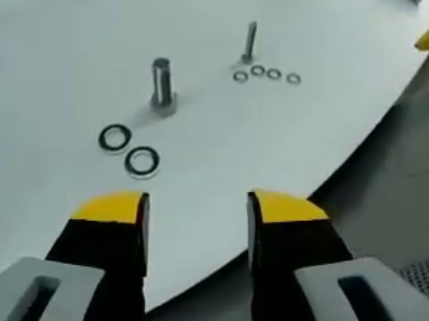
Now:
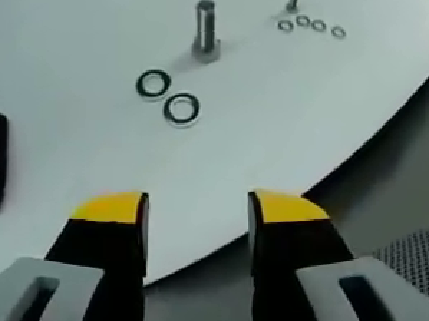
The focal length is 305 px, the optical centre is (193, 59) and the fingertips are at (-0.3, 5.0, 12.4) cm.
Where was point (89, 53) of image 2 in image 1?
[53, 107]
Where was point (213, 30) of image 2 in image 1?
[169, 86]
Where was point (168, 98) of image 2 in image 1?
[129, 151]
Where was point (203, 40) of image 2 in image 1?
[160, 96]
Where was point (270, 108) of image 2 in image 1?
[227, 157]
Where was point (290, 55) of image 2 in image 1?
[245, 104]
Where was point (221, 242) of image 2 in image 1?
[197, 279]
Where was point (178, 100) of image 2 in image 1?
[138, 153]
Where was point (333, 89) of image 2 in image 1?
[289, 134]
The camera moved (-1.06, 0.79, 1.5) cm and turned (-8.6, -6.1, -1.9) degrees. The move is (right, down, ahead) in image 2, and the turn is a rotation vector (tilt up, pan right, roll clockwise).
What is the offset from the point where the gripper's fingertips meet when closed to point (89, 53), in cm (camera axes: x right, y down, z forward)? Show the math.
Same point in image 1: (53, 107)
Lens distortion: too large to triangulate
Depth ≈ 33.3 cm
Right of the camera ≈ -11.8 cm
Down from the camera ≈ -0.7 cm
From the fingertips = (right, down, depth) - fingertips = (-11.8, -0.7, 33.3) - (-0.3, 5.0, 12.4) = (-11.5, -5.7, 20.9) cm
Would the fingertips close on that exact spot? no
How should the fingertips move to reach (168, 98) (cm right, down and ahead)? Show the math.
Same point in image 1: (129, 151)
Lens distortion: small
With the camera's turn undone = (129, 151) rotated by (8.6, 6.1, 1.9) degrees = (162, 100)
Disparity in x = 162 - 168 = -6 px, too small to triangulate
Depth ≈ 29.5 cm
Right of the camera = (x - centre x) * depth / focal length = (168 - 193) * 29.5 / 305 = -2.4 cm
Down from the camera = (y - centre y) * depth / focal length = (98 - 59) * 29.5 / 305 = 3.8 cm
From the fingertips = (right, down, depth) - fingertips = (-2.4, 3.8, 29.5) - (-0.3, 5.0, 12.4) = (-2.1, -1.2, 17.1) cm
Would the fingertips close on that exact spot? no
